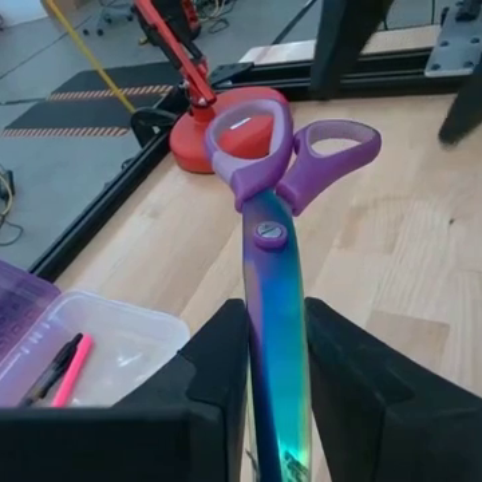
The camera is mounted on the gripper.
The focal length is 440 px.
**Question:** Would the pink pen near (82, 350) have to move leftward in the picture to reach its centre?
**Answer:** no

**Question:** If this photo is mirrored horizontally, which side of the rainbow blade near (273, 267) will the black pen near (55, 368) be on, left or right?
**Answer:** right

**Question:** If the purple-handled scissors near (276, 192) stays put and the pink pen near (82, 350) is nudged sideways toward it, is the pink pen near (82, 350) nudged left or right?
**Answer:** right

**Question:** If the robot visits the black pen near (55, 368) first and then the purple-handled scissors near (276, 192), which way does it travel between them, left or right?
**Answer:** right

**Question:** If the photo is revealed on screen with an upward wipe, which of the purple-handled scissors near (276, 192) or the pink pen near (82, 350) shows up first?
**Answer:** the pink pen

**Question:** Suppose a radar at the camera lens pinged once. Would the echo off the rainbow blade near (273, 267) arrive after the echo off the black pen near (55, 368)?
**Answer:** no

